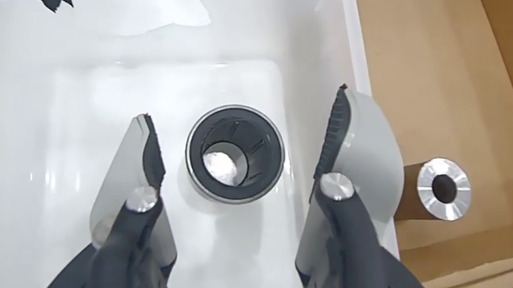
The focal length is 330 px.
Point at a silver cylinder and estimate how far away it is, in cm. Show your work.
Position in the image: (435, 187)
Edge pixels: (432, 158), (432, 219)
Apparent span = 219 − 158 = 61 px
Actual span ≈ 3.7 cm
Distance = focal length × actual span / apparent span = 330 × 3.7 / 61 = 20.0 cm
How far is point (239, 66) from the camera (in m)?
0.252
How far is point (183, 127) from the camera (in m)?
0.235
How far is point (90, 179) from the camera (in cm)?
21.7
